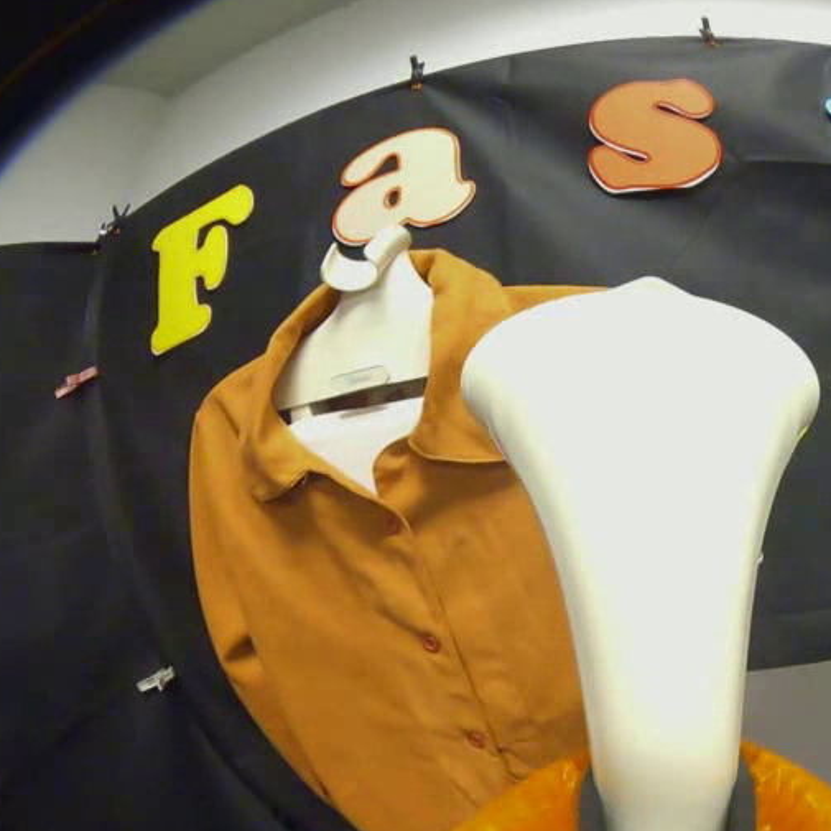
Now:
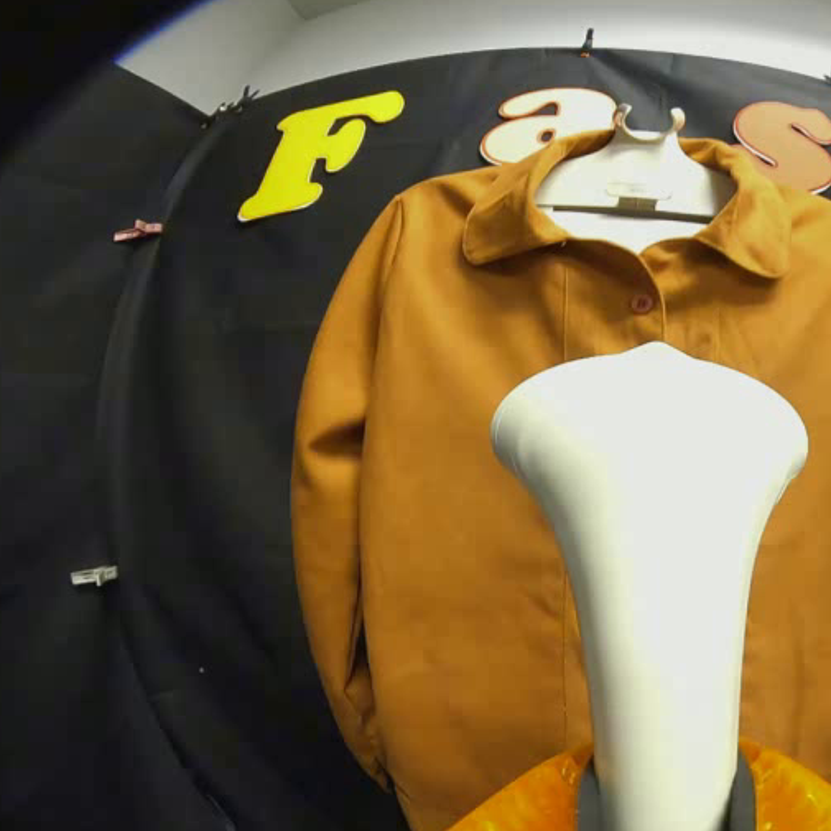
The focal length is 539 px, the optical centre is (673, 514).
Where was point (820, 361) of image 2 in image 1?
hidden
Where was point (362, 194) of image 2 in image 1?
[249, 304]
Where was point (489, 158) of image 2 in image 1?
[343, 239]
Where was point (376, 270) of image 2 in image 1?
[209, 504]
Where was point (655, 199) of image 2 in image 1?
[383, 373]
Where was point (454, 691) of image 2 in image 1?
[389, 811]
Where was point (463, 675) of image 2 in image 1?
[389, 802]
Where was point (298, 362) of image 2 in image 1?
hidden
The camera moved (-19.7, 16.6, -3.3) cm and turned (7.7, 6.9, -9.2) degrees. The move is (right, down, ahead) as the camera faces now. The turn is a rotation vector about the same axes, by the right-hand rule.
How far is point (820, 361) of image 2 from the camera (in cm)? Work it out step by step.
Match in image 1: hidden, so can't triangulate
Depth ≈ 34.3 cm
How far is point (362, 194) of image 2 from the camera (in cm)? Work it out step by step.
Match in image 1: (249, 304)
Lens distortion: too large to triangulate
Depth ≈ 58.0 cm
